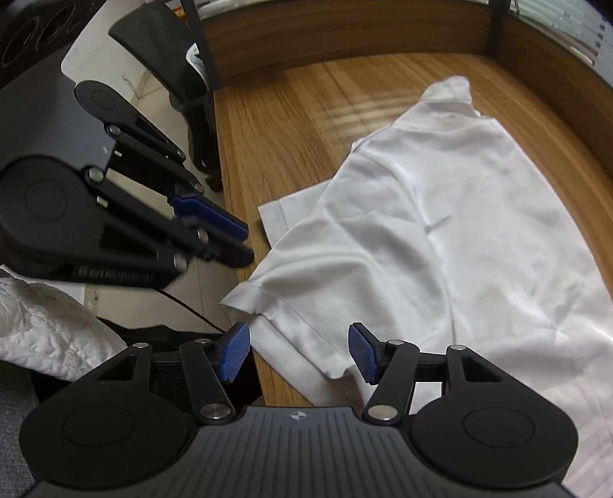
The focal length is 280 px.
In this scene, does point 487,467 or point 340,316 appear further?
point 340,316

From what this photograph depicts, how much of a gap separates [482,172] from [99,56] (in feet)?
8.40

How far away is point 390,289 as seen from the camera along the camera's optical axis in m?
0.20

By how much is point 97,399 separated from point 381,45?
0.56 meters

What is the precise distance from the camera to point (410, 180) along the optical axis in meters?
0.24

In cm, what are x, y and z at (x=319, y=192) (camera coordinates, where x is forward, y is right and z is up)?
(25.2, 1.9, 6.4)

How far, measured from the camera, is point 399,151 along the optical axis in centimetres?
26.3

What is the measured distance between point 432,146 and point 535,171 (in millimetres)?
132

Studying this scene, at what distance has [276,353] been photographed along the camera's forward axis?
0.661 ft

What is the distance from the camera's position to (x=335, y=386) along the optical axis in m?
0.18

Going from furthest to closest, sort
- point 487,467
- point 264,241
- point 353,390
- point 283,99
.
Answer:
point 283,99
point 264,241
point 353,390
point 487,467

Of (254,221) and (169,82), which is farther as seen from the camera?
(169,82)

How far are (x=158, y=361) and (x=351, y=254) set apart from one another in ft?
0.54

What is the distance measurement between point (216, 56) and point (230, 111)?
104mm

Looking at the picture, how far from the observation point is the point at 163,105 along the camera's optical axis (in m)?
1.70

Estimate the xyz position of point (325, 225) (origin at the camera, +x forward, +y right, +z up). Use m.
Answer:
(0.230, 0.022, 0.032)

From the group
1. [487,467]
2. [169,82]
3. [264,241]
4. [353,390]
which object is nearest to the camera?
[487,467]

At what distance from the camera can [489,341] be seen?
0.549ft

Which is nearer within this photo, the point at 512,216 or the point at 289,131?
the point at 512,216

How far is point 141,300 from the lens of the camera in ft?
3.49

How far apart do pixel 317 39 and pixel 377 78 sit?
119mm

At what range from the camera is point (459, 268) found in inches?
7.90

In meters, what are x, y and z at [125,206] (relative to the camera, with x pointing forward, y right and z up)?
(0.095, -0.067, 0.022)
